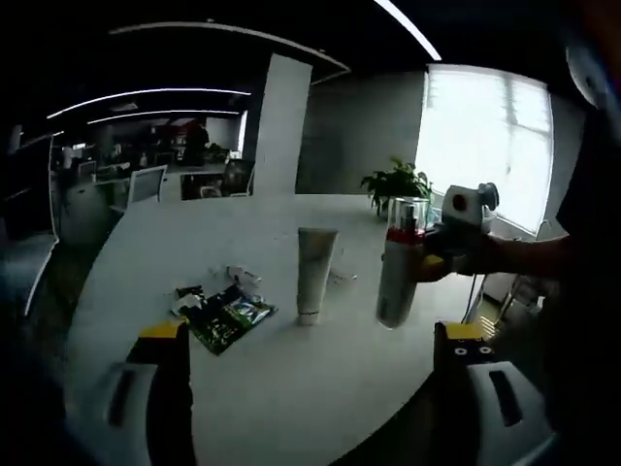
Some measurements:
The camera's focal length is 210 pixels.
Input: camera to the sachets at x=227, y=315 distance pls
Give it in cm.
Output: The sachets at x=227, y=315 sits about 33.0 centimetres away.
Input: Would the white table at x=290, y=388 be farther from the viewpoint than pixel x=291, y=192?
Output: Nope.
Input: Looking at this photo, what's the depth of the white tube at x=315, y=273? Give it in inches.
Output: The depth is 12.0 inches.
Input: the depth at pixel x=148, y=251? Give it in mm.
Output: I'd say 459 millimetres.
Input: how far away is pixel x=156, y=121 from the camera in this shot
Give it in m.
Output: 3.112 metres, roughly.
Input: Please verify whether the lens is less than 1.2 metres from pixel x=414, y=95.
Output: Nope.
